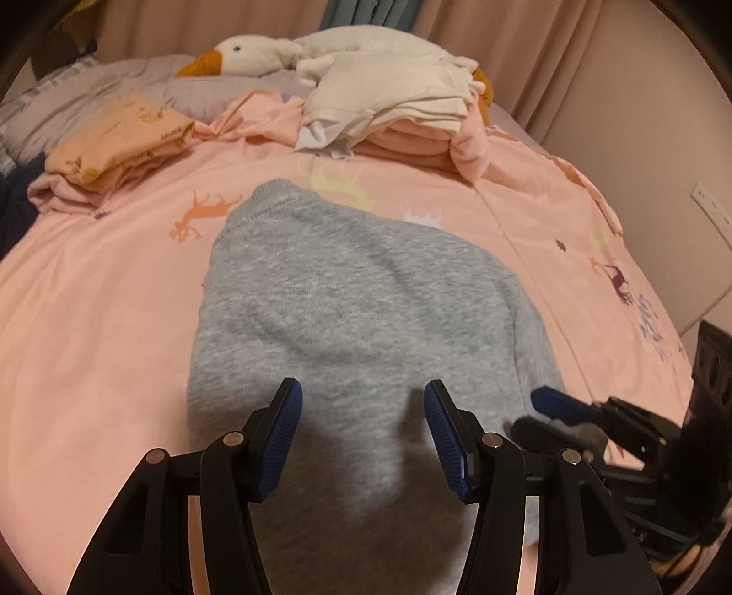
How far does the camera sit from the grey sweatshirt at (357,298)? Answer in m. -> ~0.133 m.
How far does the camera sit from pixel (311,328)? Answer in m. -> ~0.119 m.
How far does the camera sit from pixel (436,127)? Answer in m. -> ~0.302 m.
How far does the camera sit from pixel (251,237)? Answer in m. -> ~0.137 m.
How far does the camera sit from pixel (530,489)? Answer in m. -> ~0.061 m.
How far does the camera sit from pixel (416,478)? Answer in m. -> ~0.107 m.
